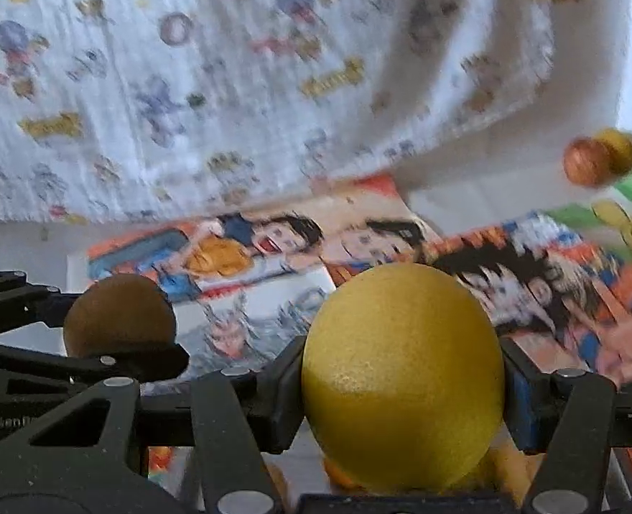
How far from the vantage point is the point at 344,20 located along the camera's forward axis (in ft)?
1.663

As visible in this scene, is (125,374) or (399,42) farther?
(399,42)

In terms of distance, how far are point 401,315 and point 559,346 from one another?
358mm

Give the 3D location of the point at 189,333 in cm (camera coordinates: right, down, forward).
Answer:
(-11.4, 6.9, 47.3)

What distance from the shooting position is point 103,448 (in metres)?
0.071

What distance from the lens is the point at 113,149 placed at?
53.4 centimetres

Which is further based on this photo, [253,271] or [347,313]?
[253,271]

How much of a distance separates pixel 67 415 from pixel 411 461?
0.066 metres

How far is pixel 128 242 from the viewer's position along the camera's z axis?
603 mm

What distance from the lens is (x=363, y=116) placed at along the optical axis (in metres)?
0.572

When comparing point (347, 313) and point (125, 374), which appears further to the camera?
point (125, 374)

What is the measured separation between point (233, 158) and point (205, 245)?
0.103m

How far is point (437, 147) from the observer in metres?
0.648

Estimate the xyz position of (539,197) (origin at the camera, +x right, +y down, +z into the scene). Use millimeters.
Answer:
(276, -73, 625)

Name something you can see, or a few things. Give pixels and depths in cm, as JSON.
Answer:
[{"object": "dimpled yellow lemon", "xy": [402, 376], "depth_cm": 10.3}]

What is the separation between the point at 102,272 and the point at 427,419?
52.8cm

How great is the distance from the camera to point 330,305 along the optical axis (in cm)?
12.2

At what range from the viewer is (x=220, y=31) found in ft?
1.607
